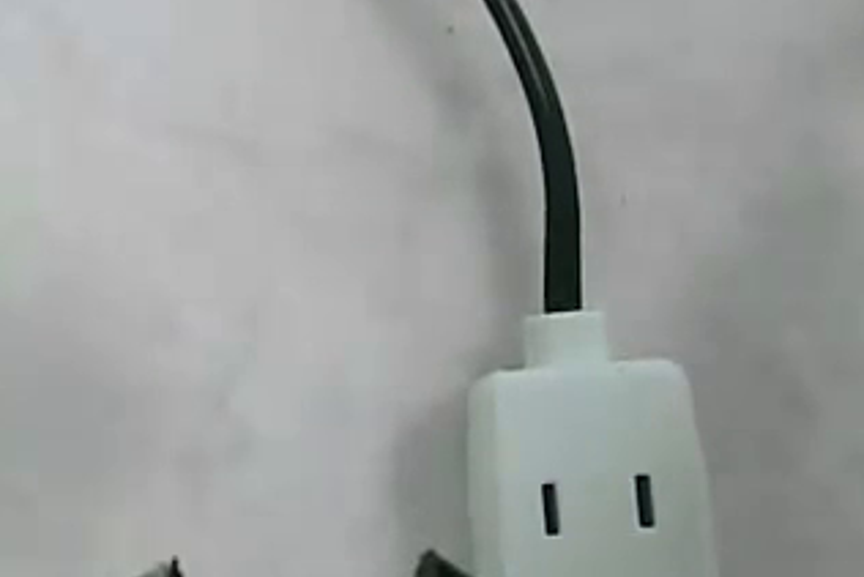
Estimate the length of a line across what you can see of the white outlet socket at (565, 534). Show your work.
Actual size: about 3.0 cm
Edge pixels: (474, 545), (713, 518)
Size in the image = sqrt((713 - 474)^2 + (545 - 518)^2) = 241 px
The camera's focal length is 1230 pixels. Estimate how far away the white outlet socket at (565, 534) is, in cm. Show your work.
Distance = focal length * actual size / size in the image = 1230 * 3.0 / 241 = 15.3 cm
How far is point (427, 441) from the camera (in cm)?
17.8
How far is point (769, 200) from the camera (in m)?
0.174
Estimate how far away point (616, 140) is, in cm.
17.6
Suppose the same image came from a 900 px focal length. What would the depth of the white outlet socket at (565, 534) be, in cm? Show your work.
Distance = focal length * actual size / size in the image = 900 * 3.0 / 241 = 11.2 cm
